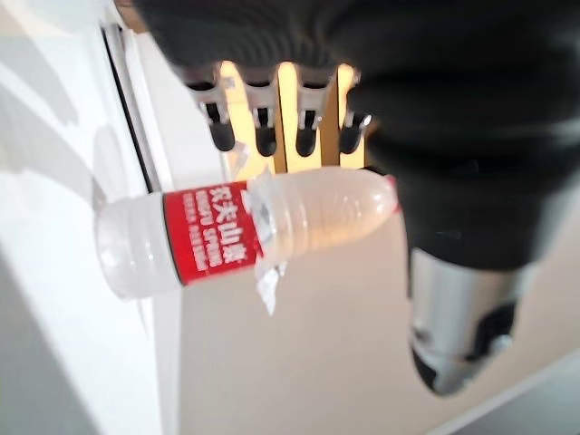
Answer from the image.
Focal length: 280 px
The spot at pixel (307,173) — depth, in centimeters?
Answer:
18.1 cm
Does the spot at pixel (130,395) appear deeper in the image than the spot at pixel (34,220)?
Answer:
yep
Estimate the distance from the camera to the spot at pixel (46,77). (in centimeters)
Answer:
13.5 cm
